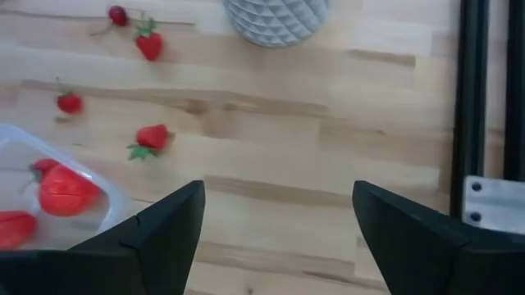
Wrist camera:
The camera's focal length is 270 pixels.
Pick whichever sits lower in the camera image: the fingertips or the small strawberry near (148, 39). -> The fingertips are lower in the camera image.
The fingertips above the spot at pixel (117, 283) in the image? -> Yes.
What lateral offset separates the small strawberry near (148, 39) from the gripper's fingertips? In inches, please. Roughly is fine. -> 6 inches to the left or so.
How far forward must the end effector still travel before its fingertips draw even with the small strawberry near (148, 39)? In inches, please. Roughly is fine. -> Looks like 10 inches.
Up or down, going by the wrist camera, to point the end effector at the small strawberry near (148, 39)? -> Shift up, then it points at the small strawberry near (148, 39).
